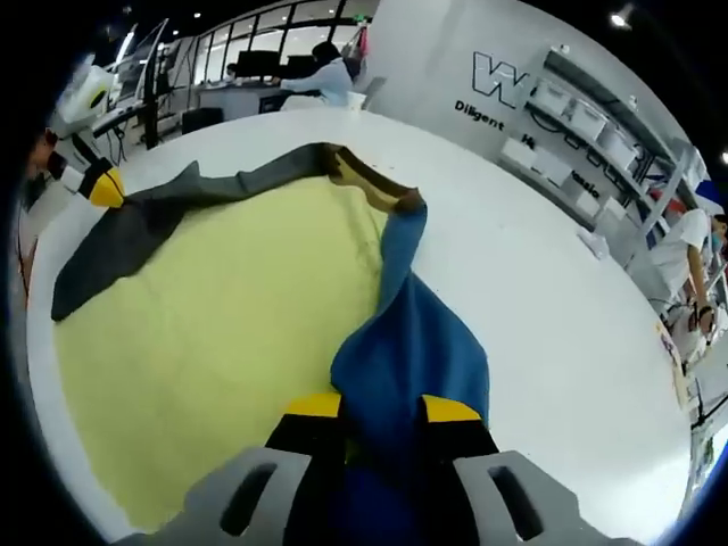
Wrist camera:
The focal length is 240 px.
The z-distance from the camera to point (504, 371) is 0.172m.
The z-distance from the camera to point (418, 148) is 0.537m.
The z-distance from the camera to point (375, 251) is 0.214m.
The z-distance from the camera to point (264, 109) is 1.449m.
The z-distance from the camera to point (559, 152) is 1.596m.
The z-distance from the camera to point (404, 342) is 0.140m.
